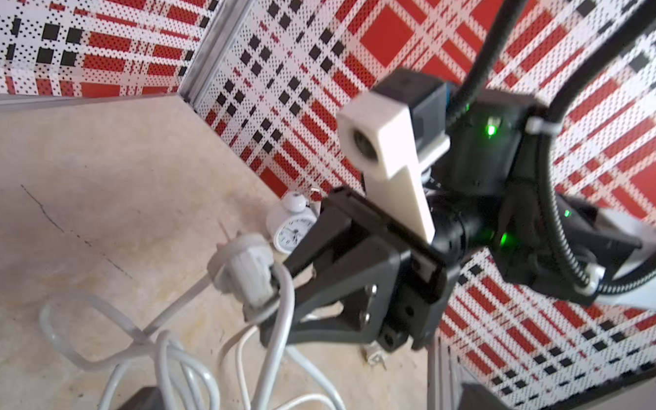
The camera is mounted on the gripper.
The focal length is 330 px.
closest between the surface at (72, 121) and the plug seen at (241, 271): the plug seen at (241, 271)
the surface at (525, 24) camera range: 54.4 centimetres
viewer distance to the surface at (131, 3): 48.6 centimetres
